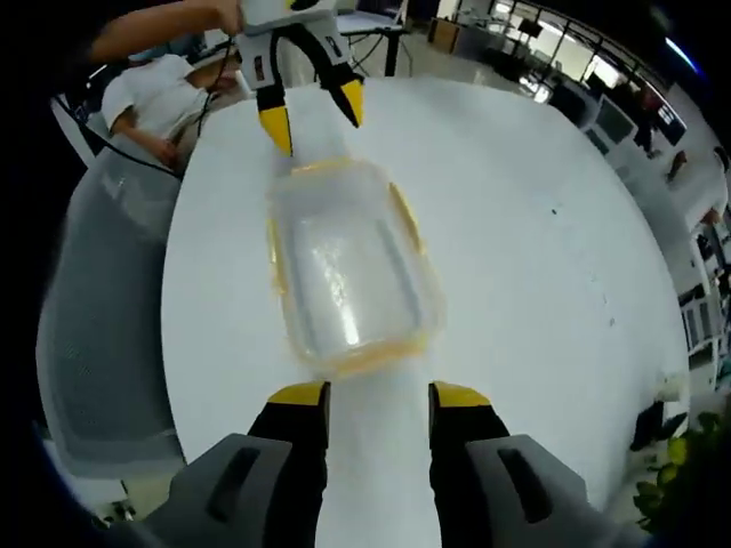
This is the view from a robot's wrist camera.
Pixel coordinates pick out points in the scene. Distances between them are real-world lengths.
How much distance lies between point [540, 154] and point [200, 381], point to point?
67.6 cm.
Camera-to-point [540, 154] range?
37.7 cm.
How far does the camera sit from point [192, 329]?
20.5 cm.
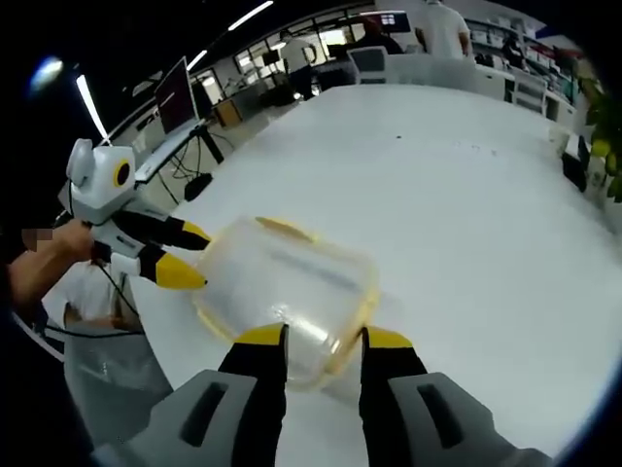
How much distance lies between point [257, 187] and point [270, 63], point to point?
488.8 cm.
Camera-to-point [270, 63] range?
331.7 cm.
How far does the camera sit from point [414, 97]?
52.8 cm.
